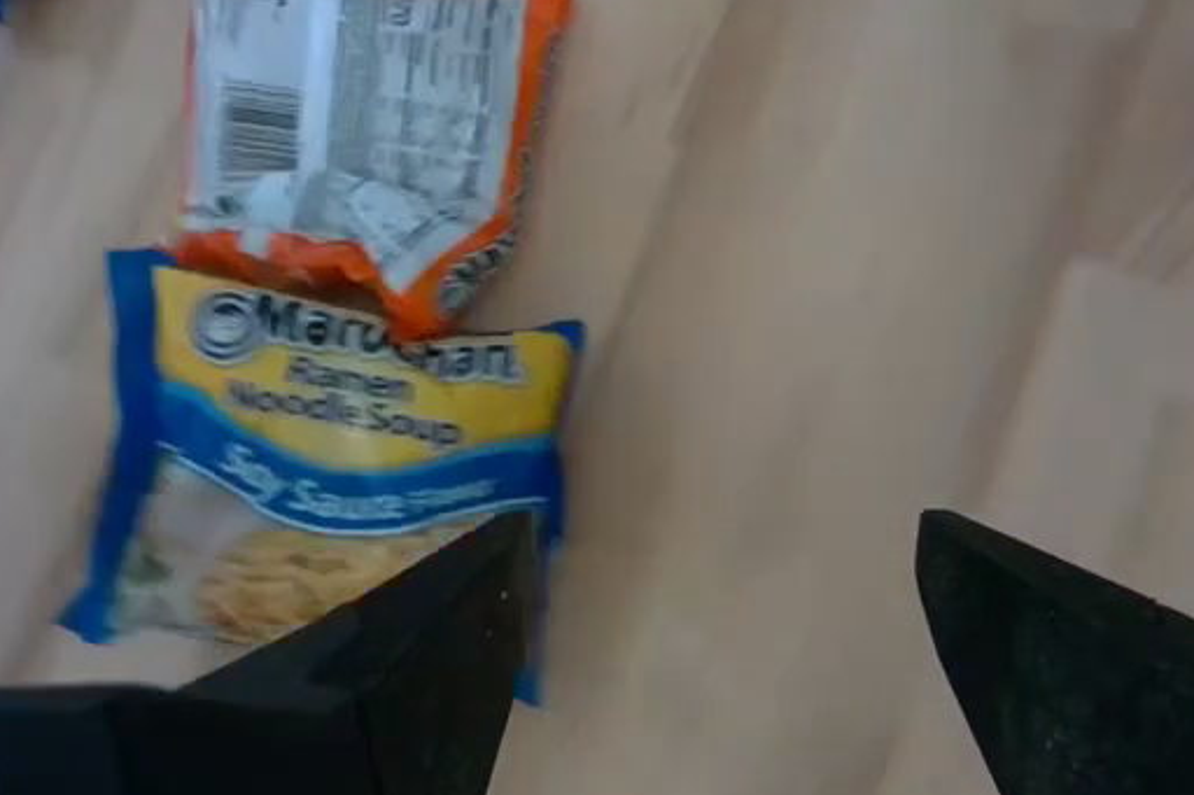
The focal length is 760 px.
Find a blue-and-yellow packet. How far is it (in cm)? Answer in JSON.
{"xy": [327, 444], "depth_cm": 21.6}
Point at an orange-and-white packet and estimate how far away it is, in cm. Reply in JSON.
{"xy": [364, 87], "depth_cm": 22.4}
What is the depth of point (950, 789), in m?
0.25
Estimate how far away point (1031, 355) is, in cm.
25.8
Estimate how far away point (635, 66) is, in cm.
26.0
